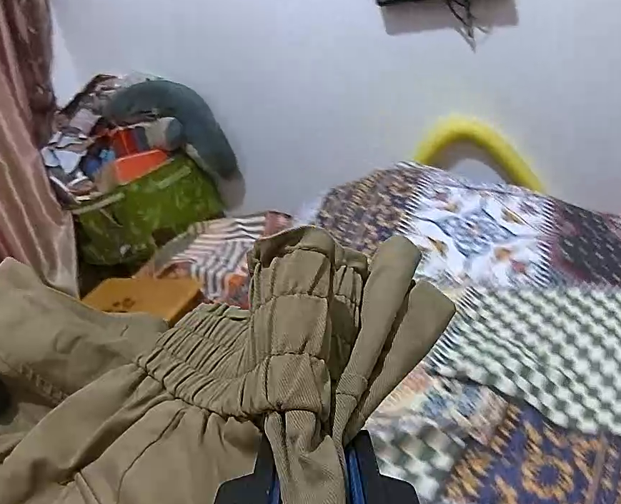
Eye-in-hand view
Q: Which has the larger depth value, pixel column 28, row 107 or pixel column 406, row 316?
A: pixel column 28, row 107
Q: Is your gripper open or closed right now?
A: It is closed on the khaki fabric.
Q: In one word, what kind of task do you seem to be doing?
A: Laundry
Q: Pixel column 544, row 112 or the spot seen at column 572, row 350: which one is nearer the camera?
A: the spot seen at column 572, row 350
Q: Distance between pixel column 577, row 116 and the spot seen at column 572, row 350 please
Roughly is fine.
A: 3ft
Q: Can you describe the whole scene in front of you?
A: A khaki garment with a gathered elastic waistband is held up in the foreground. Behind it are patterned fabrics spread out, including a green and white checkered one, with a yellow curved object against a pale wall. On the left are a pinkish curtain and an overfilled green bag with a grey-green curved cushion on top.
